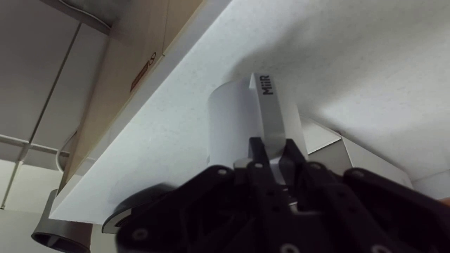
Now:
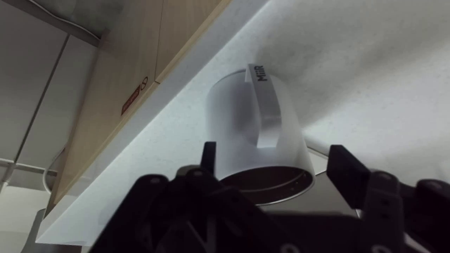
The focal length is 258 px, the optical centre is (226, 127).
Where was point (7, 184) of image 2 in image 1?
[22, 163]
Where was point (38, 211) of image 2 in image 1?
[51, 192]
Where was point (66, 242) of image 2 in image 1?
[77, 219]
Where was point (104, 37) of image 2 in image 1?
[114, 26]
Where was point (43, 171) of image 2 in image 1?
[56, 152]
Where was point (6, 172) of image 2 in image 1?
[21, 151]
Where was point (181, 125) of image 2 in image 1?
[186, 93]
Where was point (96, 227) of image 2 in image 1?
[105, 203]
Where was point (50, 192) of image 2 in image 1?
[62, 172]
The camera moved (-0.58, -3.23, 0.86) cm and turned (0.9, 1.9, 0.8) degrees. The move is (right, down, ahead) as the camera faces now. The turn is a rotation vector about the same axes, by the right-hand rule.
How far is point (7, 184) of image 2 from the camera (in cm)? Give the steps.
Match in image 1: (22, 163)
Lens distortion: small
With the camera's turn undone = (22, 163) rotated by (-0.9, -1.9, -0.8) degrees = (8, 171)
Shift in y = 171 − 184 = -13 px
Pixels from centre = 171 − 127 = 44 px
Depth = (focal length × move down − pixels from centre × move ahead) / shift = (258 × (-3.23) − 44 × 0.86) / (-13) = (-833.34 − 37.84) / (-13) = -871.18 / (-13) = 67.0 cm
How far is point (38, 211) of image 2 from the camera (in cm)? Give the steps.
Match in image 1: (51, 192)
Lens distortion: small
With the camera's turn undone = (51, 192) rotated by (-0.9, -1.9, -0.8) degrees = (38, 200)
Shift in y = 200 − 211 = -11 px
Pixels from centre = 200 − 127 = 73 px
Depth = (focal length × move down − pixels from centre × move ahead) / shift = (258 × (-3.23) − 73 × 0.86) / (-11) = (-833.34 − 62.78) / (-11) = -896.12 / (-11) = 81.5 cm
